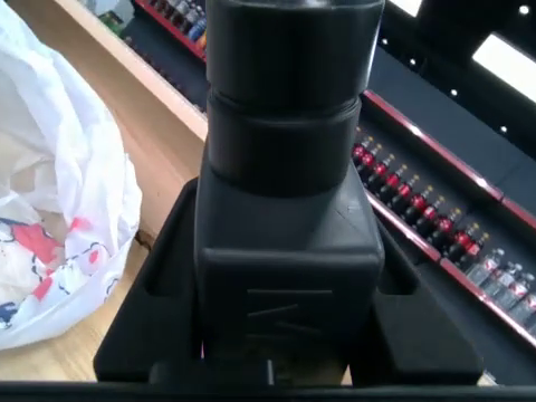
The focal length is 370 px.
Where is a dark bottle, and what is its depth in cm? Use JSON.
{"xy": [419, 200], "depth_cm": 176.2}
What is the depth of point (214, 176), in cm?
8.3
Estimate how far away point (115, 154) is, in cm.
36.1
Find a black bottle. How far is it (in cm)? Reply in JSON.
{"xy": [424, 222], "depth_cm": 175.5}
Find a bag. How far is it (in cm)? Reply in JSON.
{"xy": [12, 191], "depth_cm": 34.8}
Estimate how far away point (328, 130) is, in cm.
7.1
